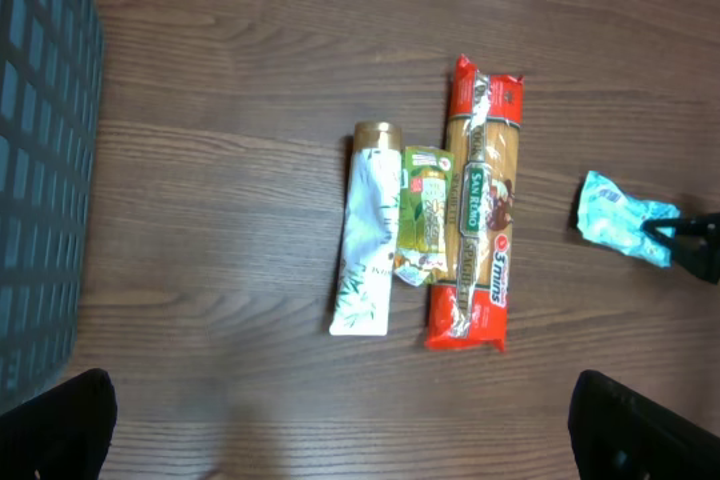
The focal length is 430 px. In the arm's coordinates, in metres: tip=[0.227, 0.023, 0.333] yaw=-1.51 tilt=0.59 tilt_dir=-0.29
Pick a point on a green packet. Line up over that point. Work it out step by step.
Green packet: at (420, 266)
Spot straight below the gripper: (254, 306)
Error right in the image: about 0.158 m
Error up in the image: about 0.041 m
Image right, in the arm's axes = (cos(yaw), sin(yaw)) = (cos(-1.51), sin(-1.51)) = (0.061, -0.998)
Image up, in the arm's axes = (-sin(yaw), cos(yaw)) = (0.998, 0.061)
Move = error right * image right + error up * image up = 0.158 * (0.061, -0.998) + 0.041 * (0.998, 0.061) = (0.051, -0.155) m
Goal = tip + move = (0.227, 0.023) + (0.051, -0.155) = (0.278, -0.132) m
Distance to move = sqrt(0.051^2 + (-0.155)^2) = 0.163 m
Already lined up (within 0.02 m)? 0.163 >= 0.02, so no
